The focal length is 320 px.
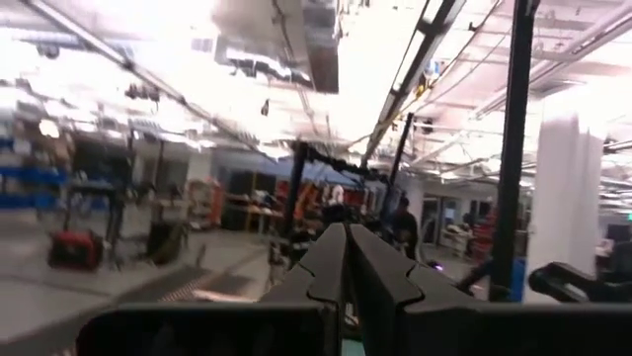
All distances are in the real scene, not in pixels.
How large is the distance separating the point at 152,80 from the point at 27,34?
1.16m

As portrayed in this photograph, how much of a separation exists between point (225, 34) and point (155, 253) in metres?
2.74

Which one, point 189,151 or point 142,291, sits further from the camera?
point 189,151

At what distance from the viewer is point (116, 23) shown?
10.157 ft

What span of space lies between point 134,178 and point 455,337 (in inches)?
201.59

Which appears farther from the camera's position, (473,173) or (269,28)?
(473,173)

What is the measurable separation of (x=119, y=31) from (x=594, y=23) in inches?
161.48

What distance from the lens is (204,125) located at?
4902mm

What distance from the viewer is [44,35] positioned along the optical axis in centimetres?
318.9

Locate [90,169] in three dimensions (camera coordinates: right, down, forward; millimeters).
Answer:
(-3010, -151, 4173)

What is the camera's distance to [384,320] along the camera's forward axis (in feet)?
0.22

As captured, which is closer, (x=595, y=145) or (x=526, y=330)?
(x=526, y=330)

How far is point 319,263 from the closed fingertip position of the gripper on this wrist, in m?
0.04

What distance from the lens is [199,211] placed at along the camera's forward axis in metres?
4.76

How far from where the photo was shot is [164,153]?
15.331 ft

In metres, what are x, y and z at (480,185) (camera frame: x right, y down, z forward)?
(2.367, 0.063, 4.668)

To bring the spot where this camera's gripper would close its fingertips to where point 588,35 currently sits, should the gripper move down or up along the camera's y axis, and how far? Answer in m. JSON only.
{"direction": "up", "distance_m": 1.053}

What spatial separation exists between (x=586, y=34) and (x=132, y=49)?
4.04m

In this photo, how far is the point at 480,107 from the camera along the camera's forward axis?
369.9 cm

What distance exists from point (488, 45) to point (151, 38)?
324.1cm

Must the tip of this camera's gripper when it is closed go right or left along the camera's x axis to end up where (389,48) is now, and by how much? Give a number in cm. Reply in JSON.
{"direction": "right", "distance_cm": 64.7}

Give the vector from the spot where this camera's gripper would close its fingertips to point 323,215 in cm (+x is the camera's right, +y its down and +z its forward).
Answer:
(-0.2, 4.0, 44.7)

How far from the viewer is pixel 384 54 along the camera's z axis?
305.7 centimetres

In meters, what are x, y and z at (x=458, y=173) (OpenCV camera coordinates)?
(2.067, -0.111, 4.716)

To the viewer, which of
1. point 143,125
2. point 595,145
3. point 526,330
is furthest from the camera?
point 143,125

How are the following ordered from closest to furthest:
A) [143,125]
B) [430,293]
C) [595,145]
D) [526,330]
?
[526,330] < [430,293] < [595,145] < [143,125]

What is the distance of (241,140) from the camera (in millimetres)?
4951
